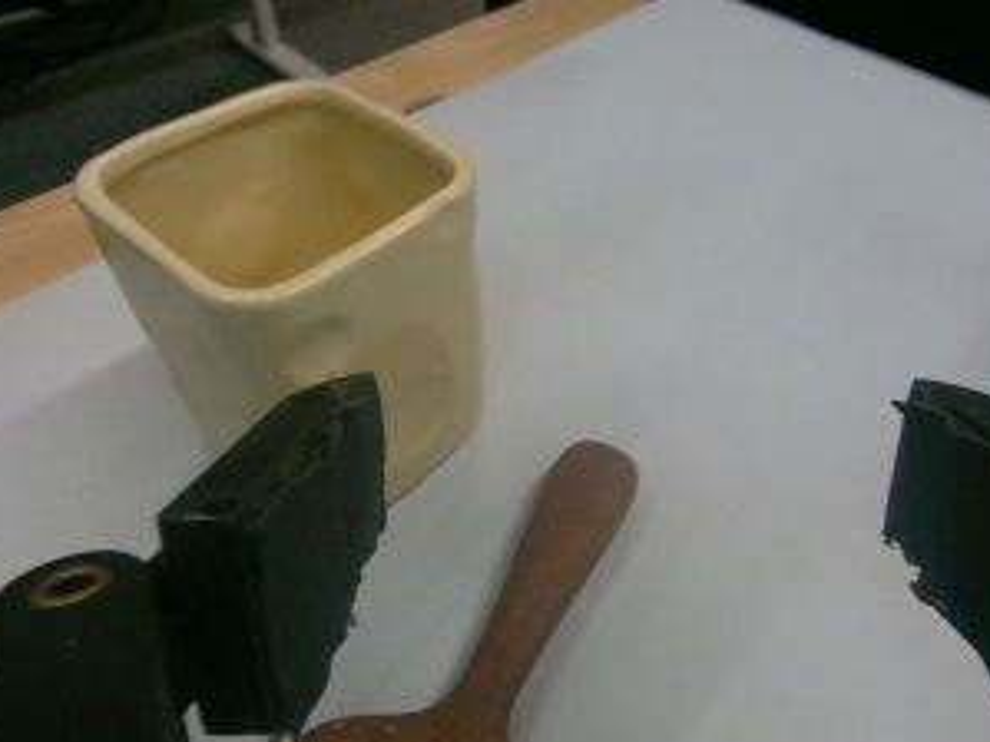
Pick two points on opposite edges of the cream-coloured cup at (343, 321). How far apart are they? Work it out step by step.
Physical size: about 12.8 cm
Opposite edges: (233, 100), (421, 476)
Apparent size = sqrt((421 - 233)^2 + (476 - 100)^2) = 420 px
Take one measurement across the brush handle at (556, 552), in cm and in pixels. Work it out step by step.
Physical size: about 10.0 cm
Opposite edges: (468, 730), (609, 448)
Apparent size = sqrt((609 - 468)^2 + (730 - 448)^2) = 315 px
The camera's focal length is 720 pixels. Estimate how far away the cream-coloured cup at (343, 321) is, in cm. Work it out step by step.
Depth = focal length * physical size / apparent size = 720 * 12.8 / 420 = 21.9 cm
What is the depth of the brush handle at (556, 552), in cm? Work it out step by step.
Depth = focal length * physical size / apparent size = 720 * 10.0 / 315 = 22.9 cm
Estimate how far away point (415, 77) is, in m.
0.47
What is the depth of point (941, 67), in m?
0.55
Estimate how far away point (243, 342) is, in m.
0.17
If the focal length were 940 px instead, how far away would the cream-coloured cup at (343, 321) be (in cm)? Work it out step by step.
Depth = focal length * physical size / apparent size = 940 * 12.8 / 420 = 28.6 cm
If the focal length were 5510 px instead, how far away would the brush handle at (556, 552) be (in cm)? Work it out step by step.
Depth = focal length * physical size / apparent size = 5510 * 10.0 / 315 = 174.9 cm
